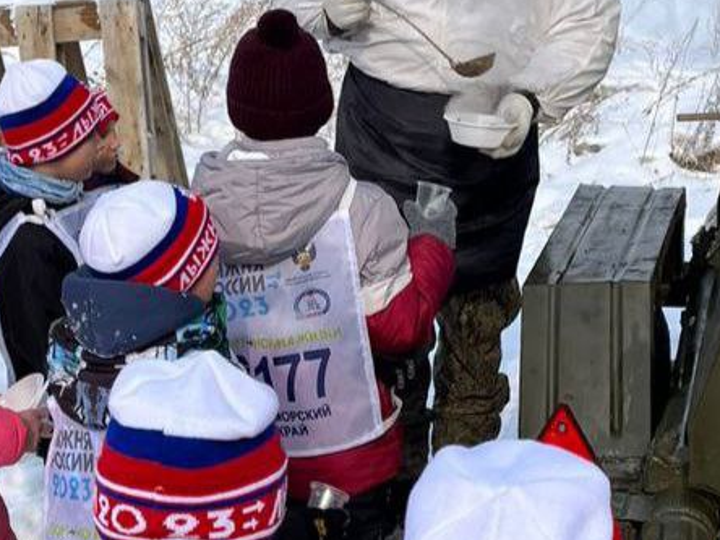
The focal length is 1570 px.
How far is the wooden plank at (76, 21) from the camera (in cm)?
709.8
